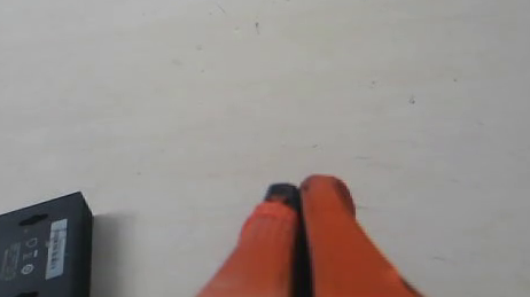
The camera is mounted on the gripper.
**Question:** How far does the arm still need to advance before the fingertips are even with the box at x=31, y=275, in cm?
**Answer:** 14.5 centimetres.

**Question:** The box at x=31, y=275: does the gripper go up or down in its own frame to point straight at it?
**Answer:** Down.

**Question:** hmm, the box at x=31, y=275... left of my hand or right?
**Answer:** Left.

